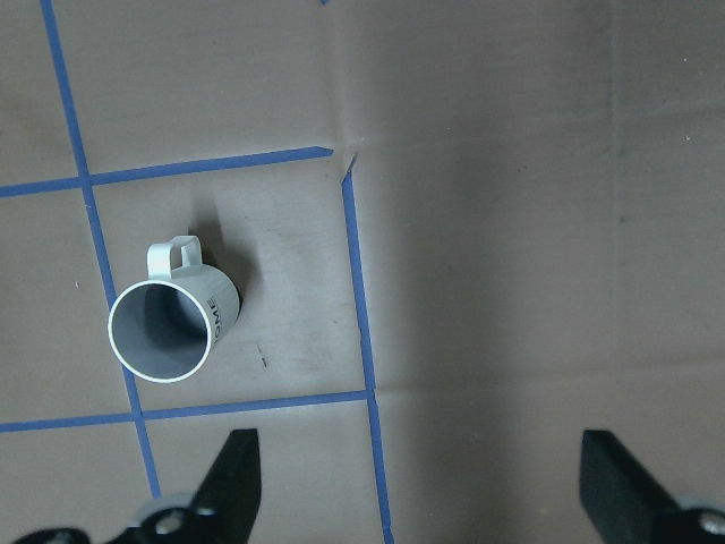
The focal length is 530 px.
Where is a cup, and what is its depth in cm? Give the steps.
Position in the image: (167, 322)
Edges: (129, 368), (207, 265)
Size in the image = √((207 - 129)² + (368 - 265)²) = 129 px
Actual size ≈ 11.0 cm
Depth = focal length × actual size / size in the image = 530 × 11.0 / 129 = 45.2 cm
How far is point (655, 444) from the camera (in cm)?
52.1
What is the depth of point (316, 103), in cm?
46.2
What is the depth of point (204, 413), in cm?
53.2
